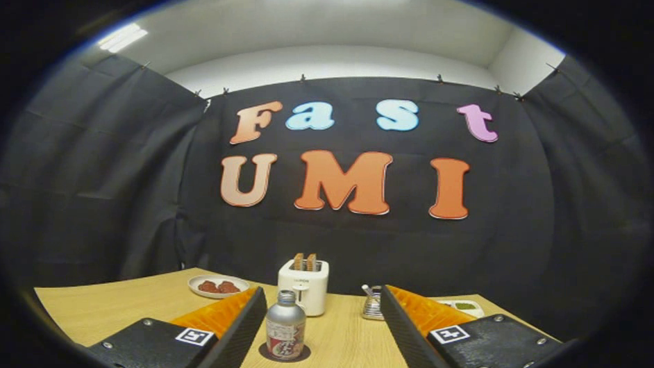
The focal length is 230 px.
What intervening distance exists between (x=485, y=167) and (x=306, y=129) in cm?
77.3

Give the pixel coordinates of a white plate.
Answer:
[216, 287]

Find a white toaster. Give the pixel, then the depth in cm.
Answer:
(303, 285), 49.8 cm

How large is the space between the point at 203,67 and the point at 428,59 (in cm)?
186.5

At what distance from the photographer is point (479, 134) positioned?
31.31 inches

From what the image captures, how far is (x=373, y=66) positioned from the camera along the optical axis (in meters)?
1.302

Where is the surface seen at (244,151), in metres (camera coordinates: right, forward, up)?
(-0.382, 1.003, 0.185)

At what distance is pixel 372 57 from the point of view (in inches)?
52.35

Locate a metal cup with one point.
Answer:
[373, 303]

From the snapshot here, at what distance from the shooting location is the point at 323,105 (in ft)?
3.157

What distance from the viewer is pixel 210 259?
0.933 m

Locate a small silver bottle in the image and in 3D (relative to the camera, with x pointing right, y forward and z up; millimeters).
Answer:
(286, 325), at (-63, 286, -253)

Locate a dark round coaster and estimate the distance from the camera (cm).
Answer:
(304,354), 31.9 cm

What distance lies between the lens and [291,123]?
976 millimetres

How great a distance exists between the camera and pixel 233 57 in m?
1.543

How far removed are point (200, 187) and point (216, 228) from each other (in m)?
0.259

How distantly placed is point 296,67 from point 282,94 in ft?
1.846

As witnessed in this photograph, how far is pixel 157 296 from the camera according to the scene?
443 millimetres

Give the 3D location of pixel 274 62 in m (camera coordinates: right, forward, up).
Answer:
(-0.370, 1.438, 1.053)

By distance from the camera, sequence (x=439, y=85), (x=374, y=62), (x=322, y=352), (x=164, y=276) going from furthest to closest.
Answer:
1. (x=374, y=62)
2. (x=439, y=85)
3. (x=164, y=276)
4. (x=322, y=352)

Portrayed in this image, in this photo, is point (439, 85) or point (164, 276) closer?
point (164, 276)
